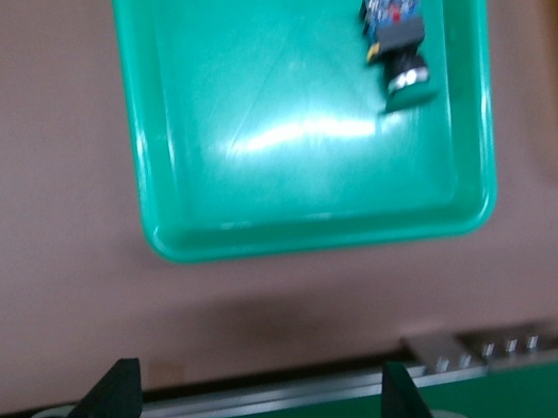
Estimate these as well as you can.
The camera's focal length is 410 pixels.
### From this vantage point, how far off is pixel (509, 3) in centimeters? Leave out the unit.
29.7

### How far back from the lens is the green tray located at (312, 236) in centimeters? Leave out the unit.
29.6

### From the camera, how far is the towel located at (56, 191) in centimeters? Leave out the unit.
Towel not visible.

